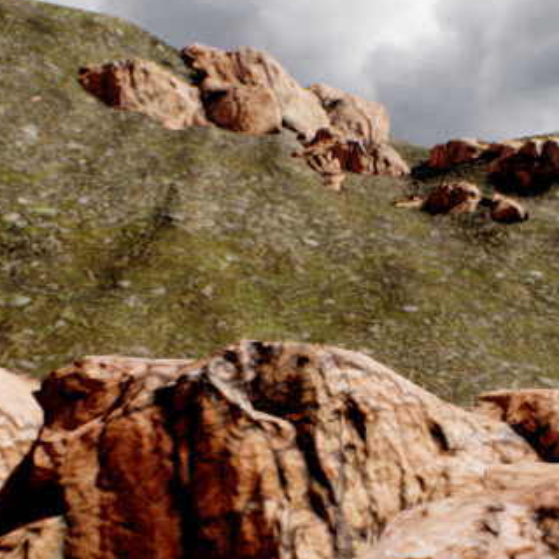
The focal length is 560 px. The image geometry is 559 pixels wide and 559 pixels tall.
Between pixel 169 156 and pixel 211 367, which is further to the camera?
pixel 169 156

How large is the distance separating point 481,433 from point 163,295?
972 inches

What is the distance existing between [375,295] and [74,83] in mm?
54463

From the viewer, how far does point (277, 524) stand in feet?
63.4

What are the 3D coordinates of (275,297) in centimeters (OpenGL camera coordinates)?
(-3, -154, -4329)

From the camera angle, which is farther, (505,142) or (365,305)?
(505,142)

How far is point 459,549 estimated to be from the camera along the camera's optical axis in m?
16.1

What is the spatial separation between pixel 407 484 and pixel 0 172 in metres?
50.3

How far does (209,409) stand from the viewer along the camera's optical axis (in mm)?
22544

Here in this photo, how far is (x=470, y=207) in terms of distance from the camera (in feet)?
197

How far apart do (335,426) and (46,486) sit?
11.5m

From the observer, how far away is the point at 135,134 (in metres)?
70.5

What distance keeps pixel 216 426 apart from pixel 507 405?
52.8 feet

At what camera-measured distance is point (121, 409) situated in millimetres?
24156

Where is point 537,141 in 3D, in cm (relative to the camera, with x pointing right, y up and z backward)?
(2996, 1581, -6419)

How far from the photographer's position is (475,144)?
72.9 metres

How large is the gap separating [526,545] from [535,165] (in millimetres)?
55087

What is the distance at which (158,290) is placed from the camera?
4246 cm

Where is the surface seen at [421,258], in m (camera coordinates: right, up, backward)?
(13.14, 1.79, -50.76)

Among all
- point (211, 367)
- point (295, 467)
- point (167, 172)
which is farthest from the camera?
point (167, 172)

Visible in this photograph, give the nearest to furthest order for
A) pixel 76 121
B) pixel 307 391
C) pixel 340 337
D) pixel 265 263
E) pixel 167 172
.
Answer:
pixel 307 391 → pixel 340 337 → pixel 265 263 → pixel 167 172 → pixel 76 121

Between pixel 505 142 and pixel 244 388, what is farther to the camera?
pixel 505 142

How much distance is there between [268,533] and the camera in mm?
19247
